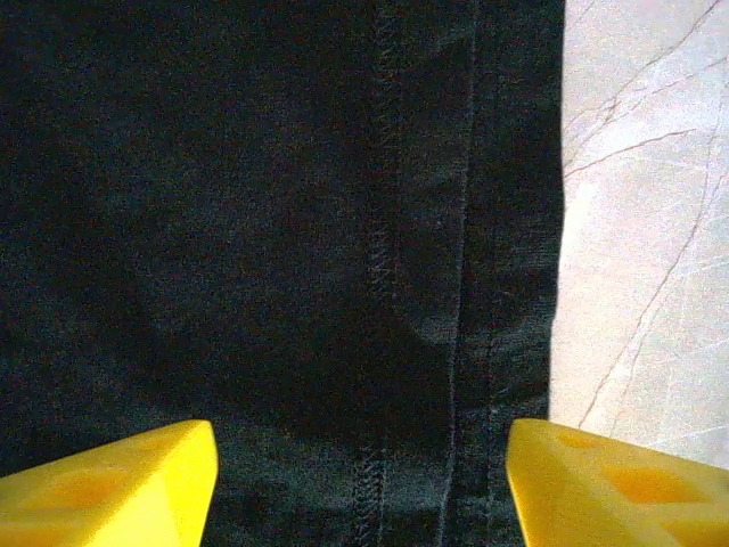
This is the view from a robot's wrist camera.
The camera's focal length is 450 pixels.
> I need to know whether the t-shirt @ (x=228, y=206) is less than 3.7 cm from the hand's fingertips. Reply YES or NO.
NO
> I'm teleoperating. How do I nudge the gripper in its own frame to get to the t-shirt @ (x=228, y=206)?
left by 2.9 cm, up by 4.3 cm, forward by 2.5 cm
